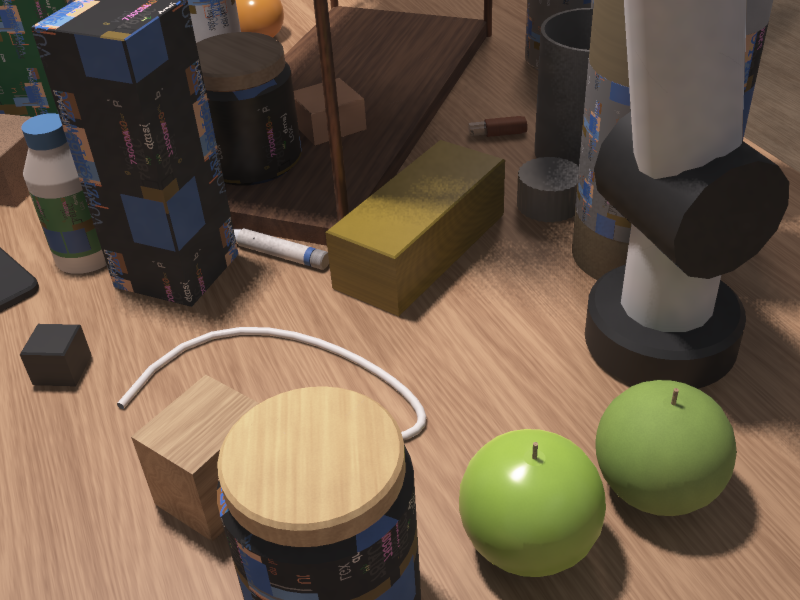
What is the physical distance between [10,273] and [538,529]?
461mm

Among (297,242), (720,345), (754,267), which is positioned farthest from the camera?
(297,242)

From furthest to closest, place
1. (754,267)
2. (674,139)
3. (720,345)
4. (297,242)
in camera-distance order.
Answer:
(297,242) → (754,267) → (720,345) → (674,139)

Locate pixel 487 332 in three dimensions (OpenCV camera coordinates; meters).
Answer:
(0.060, 0.022, 0.627)

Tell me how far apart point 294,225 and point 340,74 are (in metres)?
0.254

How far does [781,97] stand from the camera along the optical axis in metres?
2.177

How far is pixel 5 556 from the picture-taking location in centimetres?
50.5

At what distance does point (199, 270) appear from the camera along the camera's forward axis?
2.171 feet

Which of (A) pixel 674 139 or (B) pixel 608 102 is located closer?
(A) pixel 674 139

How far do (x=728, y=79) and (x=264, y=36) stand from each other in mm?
407

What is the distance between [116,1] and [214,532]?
0.335m

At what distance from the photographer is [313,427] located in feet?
1.337

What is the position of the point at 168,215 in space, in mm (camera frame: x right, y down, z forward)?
(-155, -56, 611)

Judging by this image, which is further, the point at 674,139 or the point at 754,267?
the point at 754,267

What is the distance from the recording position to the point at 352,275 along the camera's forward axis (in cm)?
64.8

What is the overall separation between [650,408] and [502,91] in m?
0.495

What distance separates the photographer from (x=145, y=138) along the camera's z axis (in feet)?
1.888

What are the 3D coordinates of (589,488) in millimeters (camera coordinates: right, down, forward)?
(93, 93, 449)

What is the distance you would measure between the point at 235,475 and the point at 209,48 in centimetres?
44.3

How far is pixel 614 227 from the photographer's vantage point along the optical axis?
0.629 meters

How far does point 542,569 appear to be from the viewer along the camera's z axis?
44.8cm

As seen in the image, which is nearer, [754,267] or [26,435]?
[26,435]

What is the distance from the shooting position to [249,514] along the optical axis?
0.374 m
